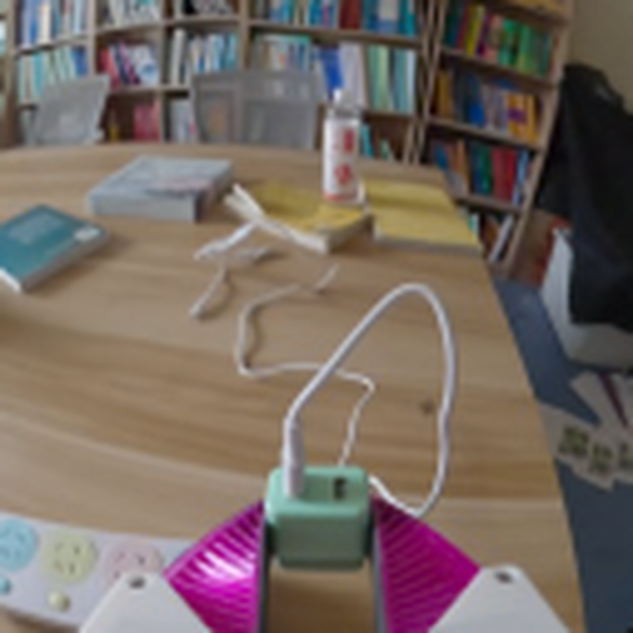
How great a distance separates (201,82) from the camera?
1.33 m

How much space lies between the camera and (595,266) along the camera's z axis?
4.548 ft

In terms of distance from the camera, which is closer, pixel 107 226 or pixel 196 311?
pixel 196 311

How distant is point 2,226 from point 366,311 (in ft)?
2.08

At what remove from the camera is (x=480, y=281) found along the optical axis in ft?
2.04

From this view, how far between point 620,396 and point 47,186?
6.703 feet

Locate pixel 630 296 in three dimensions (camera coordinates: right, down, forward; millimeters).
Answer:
(1182, -88, 1323)

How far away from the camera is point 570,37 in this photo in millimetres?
1476

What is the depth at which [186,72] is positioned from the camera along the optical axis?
1737 millimetres

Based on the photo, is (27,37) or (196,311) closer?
(196,311)

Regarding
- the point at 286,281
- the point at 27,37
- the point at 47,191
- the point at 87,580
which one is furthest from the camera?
the point at 27,37

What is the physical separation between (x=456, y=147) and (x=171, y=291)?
5.600ft

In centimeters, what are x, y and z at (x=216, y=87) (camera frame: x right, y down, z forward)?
(-34.2, -80.2, 134.1)

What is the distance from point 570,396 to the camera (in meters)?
1.42

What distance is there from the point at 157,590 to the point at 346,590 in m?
0.23

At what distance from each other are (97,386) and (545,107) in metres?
2.06

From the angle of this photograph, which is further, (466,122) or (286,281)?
(466,122)

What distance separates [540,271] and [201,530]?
2134 mm

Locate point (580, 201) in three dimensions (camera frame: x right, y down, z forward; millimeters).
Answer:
(1029, -456, 1431)

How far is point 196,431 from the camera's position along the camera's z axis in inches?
14.28

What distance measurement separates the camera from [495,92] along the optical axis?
168.9 cm

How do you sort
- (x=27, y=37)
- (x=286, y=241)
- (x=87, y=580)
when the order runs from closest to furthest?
1. (x=87, y=580)
2. (x=286, y=241)
3. (x=27, y=37)

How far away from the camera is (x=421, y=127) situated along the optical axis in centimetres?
176.5
